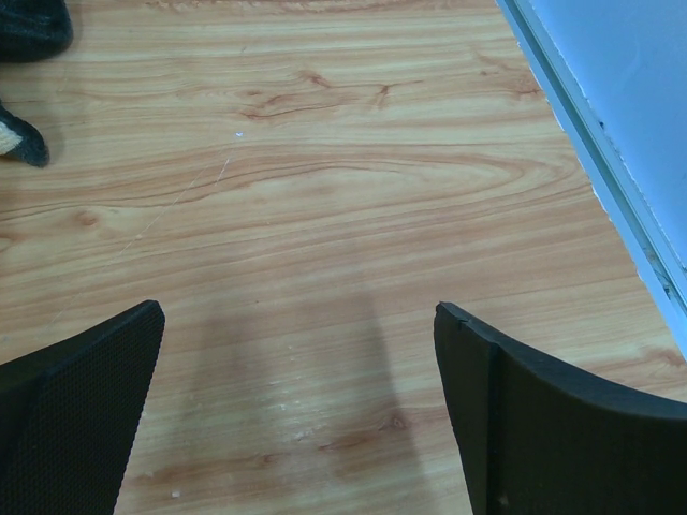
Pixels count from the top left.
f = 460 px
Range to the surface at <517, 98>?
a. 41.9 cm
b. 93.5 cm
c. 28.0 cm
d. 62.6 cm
c
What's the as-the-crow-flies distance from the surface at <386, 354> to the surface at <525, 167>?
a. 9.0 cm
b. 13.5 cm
b
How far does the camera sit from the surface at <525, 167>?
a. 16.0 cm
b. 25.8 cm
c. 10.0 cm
b
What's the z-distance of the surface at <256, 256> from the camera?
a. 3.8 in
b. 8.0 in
b
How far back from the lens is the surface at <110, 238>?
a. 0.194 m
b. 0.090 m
a
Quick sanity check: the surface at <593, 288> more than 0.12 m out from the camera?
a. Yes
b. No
a
